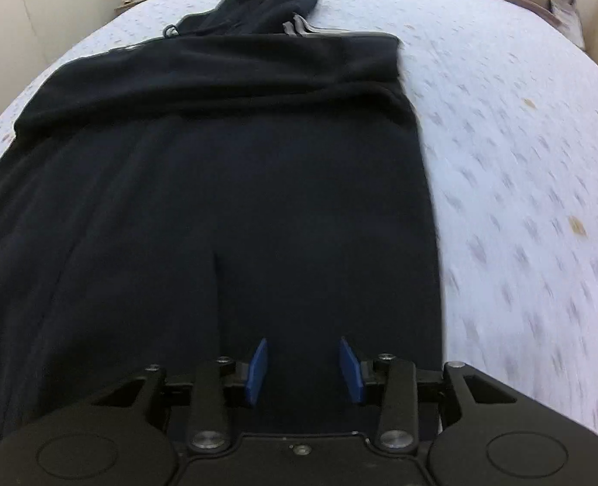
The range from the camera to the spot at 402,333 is 15.9cm.
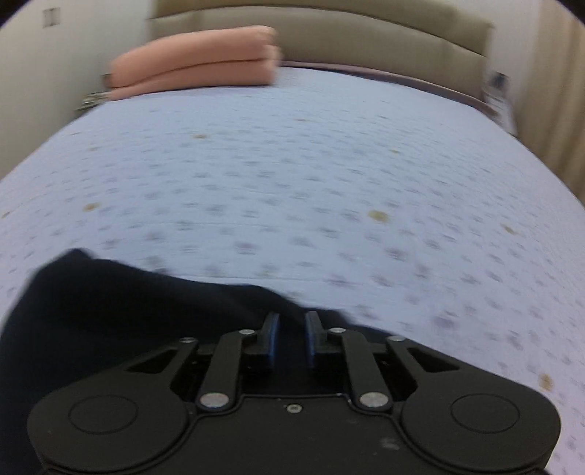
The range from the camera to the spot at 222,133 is 44.1cm.
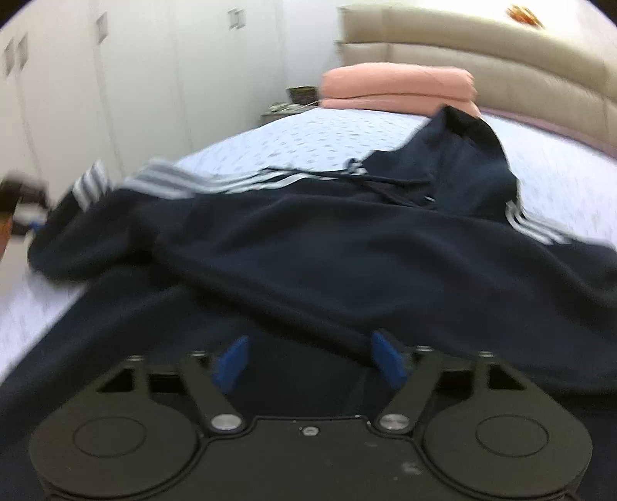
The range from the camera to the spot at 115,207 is 26.1cm.
